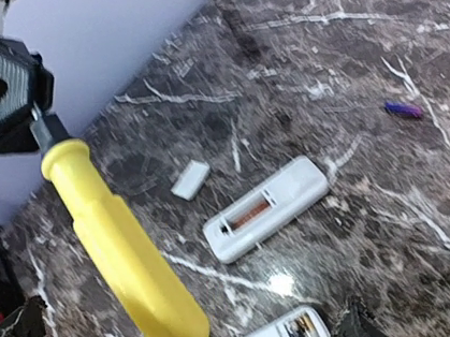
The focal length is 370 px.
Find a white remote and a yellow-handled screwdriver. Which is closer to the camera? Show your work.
White remote: at (294, 188), depth ≈ 34.2 cm
Yellow-handled screwdriver: at (158, 302), depth ≈ 9.8 cm
Compare the depths: 9.8 < 34.2
Closer to the camera: yellow-handled screwdriver
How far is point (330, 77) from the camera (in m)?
0.44
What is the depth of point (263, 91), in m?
0.48
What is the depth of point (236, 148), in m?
0.45
